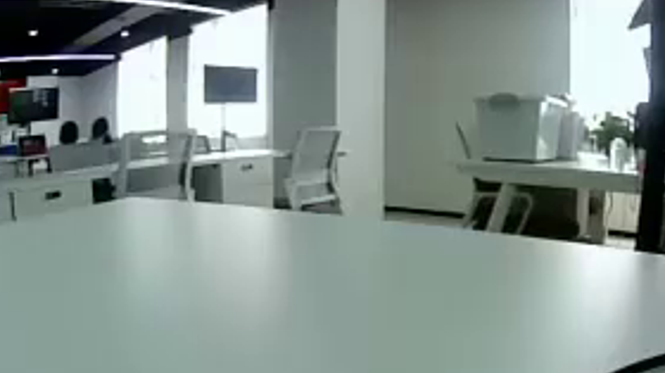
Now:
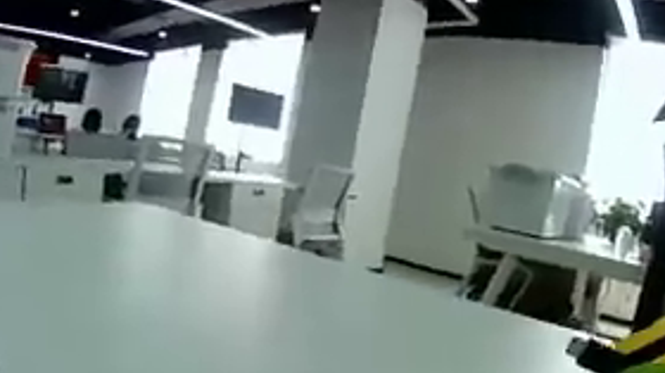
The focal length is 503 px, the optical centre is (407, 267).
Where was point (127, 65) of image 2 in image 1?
[95, 71]
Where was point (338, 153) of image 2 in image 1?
[320, 114]
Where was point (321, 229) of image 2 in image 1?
[317, 191]
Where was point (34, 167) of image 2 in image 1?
[21, 190]
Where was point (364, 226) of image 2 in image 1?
[359, 180]
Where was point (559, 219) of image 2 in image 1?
[551, 141]
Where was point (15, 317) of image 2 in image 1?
[0, 329]
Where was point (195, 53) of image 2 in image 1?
[161, 45]
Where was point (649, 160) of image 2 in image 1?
[631, 72]
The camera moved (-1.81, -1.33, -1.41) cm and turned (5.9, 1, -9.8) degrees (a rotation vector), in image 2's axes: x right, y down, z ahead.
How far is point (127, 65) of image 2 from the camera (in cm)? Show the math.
In image 1: (95, 71)
Lens distortion: too large to triangulate
Depth: about 582.1 cm
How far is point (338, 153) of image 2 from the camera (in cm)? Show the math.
In image 1: (320, 114)
Lens distortion: too large to triangulate
Depth: about 408.7 cm
